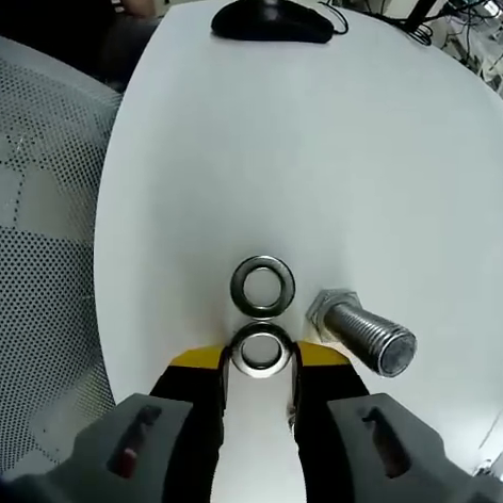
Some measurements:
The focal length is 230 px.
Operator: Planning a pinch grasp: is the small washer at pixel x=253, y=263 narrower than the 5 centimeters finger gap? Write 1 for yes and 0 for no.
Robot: 1
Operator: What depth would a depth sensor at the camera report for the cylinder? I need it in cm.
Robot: 6.0 centimeters
